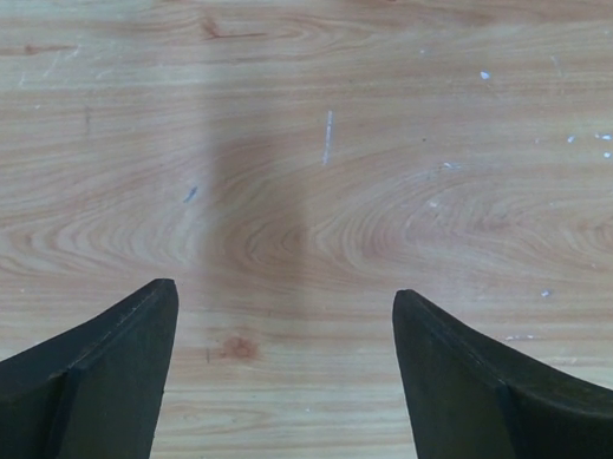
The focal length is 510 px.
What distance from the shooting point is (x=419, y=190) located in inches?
8.89

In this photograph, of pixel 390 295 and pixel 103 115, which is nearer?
pixel 103 115

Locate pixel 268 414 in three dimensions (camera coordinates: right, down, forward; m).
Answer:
(-0.018, 0.089, 0.242)

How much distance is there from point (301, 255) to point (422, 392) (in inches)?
4.56

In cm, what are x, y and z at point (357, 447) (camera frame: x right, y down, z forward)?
(2.5, 10.6, 24.8)

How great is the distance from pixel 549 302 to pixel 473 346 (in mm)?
161

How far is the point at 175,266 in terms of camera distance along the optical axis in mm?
227

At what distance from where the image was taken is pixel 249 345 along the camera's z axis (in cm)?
23.5

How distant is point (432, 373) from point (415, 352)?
15 mm

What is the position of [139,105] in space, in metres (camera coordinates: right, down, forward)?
(-0.071, -0.052, 0.213)

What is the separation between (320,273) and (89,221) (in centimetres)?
10.5

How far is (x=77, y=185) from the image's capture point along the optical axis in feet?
0.716

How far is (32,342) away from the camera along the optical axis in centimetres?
23.0

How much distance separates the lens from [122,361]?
10.3cm

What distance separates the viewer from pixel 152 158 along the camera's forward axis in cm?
21.8

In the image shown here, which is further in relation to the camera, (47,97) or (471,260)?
(471,260)

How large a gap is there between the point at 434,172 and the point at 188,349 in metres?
0.137

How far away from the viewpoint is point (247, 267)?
0.749 feet

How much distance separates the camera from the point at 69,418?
78 millimetres

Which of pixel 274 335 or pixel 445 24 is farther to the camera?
pixel 274 335

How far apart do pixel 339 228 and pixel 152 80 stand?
102 mm
